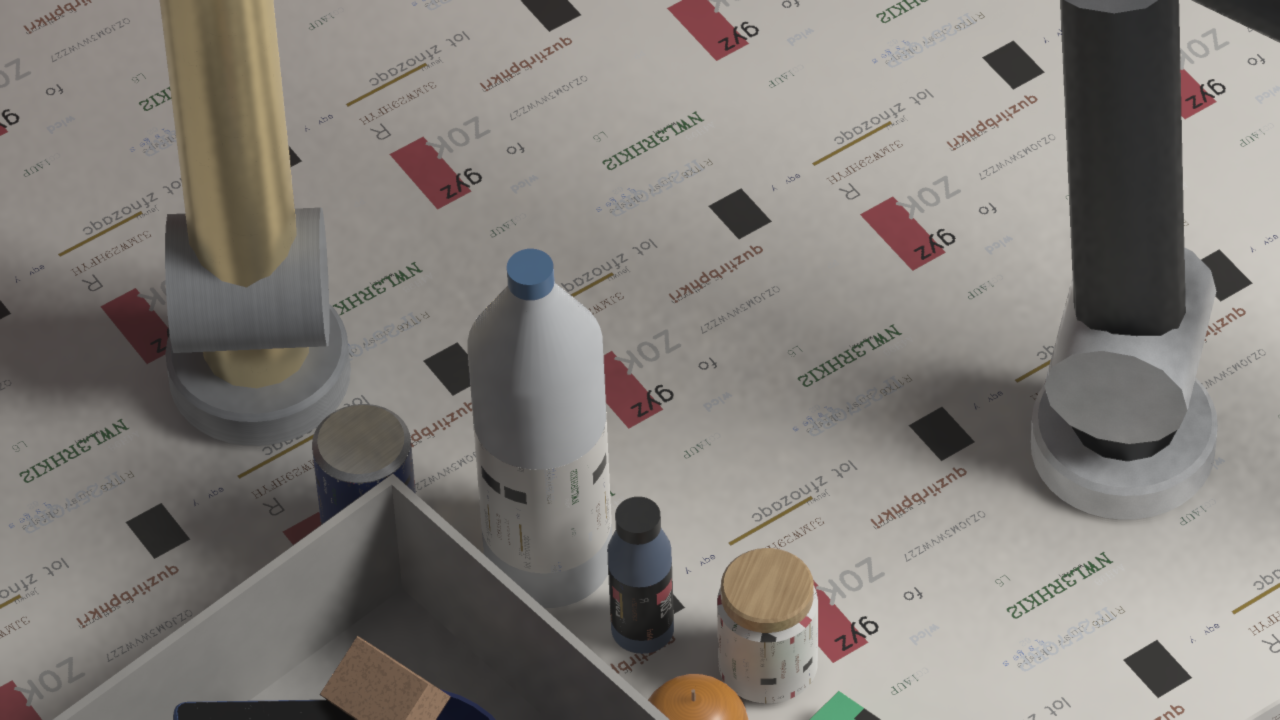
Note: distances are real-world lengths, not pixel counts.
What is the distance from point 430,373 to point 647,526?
30.6 centimetres

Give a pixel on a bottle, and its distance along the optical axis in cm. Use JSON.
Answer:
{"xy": [640, 578], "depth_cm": 362.8}

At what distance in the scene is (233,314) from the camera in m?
3.724

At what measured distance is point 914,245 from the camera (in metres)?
3.910

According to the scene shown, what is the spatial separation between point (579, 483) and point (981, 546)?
301 millimetres

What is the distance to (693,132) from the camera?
3981 millimetres

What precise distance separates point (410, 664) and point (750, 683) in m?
0.232

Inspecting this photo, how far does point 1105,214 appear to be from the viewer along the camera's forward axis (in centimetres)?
354.5

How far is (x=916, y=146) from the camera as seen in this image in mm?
3967

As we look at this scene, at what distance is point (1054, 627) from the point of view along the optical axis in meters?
3.700

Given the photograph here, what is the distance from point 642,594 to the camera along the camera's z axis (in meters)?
3.642

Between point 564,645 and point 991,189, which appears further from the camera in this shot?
point 991,189

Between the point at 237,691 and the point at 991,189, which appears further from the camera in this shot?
the point at 991,189

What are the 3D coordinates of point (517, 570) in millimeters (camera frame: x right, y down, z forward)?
(-82, 141, 3694)

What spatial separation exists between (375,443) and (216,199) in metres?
0.194

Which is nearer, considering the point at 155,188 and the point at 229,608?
the point at 229,608

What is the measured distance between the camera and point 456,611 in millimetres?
3677

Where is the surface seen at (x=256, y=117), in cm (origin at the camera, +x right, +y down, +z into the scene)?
(-25.2, -16.0, 361.7)

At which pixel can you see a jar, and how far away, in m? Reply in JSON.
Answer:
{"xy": [767, 626], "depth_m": 3.596}
